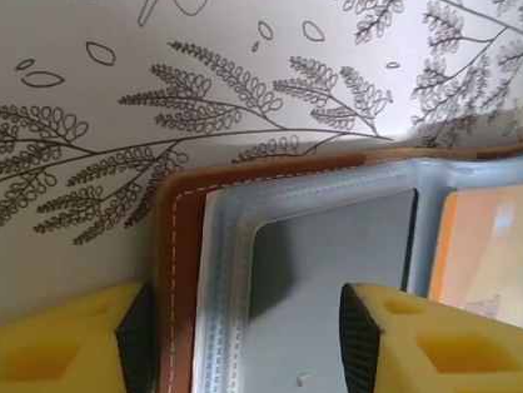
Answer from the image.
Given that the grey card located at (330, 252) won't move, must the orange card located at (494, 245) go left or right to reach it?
left
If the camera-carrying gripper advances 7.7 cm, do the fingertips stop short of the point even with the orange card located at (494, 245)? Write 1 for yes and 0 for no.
0
